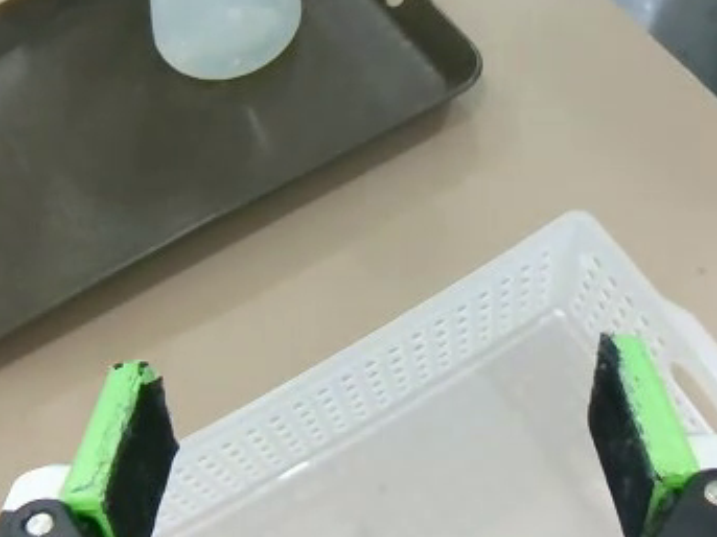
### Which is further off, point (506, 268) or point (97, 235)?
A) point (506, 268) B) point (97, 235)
B) point (97, 235)

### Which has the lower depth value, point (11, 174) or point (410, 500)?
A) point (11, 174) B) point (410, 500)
B) point (410, 500)

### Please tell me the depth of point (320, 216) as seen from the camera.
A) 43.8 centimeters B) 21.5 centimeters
A) 43.8 centimeters

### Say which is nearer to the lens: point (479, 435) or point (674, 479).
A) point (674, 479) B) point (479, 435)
A) point (674, 479)

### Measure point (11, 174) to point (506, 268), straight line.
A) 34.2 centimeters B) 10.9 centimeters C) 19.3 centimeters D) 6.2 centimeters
A) 34.2 centimeters

